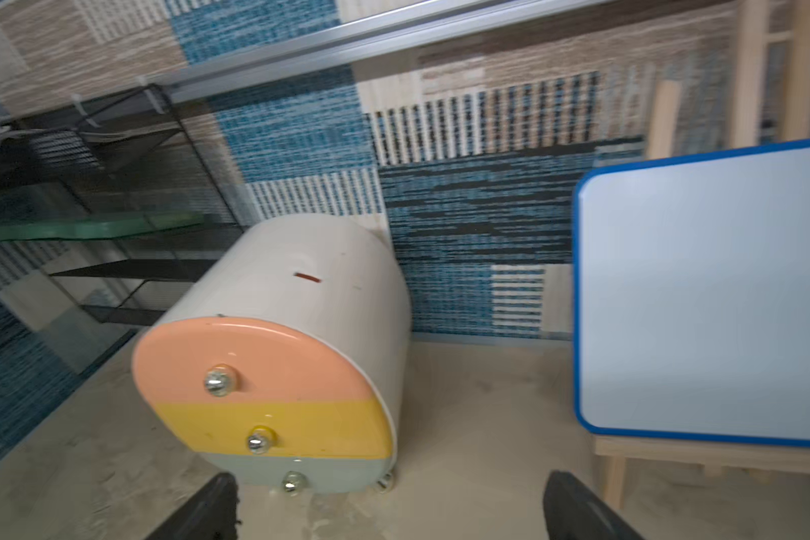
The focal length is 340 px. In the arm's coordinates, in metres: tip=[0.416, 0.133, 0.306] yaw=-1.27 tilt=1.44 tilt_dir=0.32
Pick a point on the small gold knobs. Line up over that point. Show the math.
Small gold knobs: at (220, 381)
Where the gripper would land: below the image
Offset right in the image ≈ -0.151 m
Offset up in the image ≈ 0.134 m
Image right, in the arm's axes = (cos(yaw), sin(yaw)) = (cos(-1.27), sin(-1.27)) = (0.296, -0.955)
Image up, in the arm's axes = (-sin(yaw), cos(yaw)) = (0.955, 0.296)
Move = offset right × image right + offset up × image up = -0.151 × (0.296, -0.955) + 0.134 × (0.955, 0.296) = (0.083, 0.184) m
Goal = tip + move = (0.416, 0.133) + (0.083, 0.184) = (0.499, 0.317) m
Length of the move = √(0.083² + 0.184²) = 0.202 m
Lined up to begin with (within 0.02 m)? 0.202 ≥ 0.02, so no
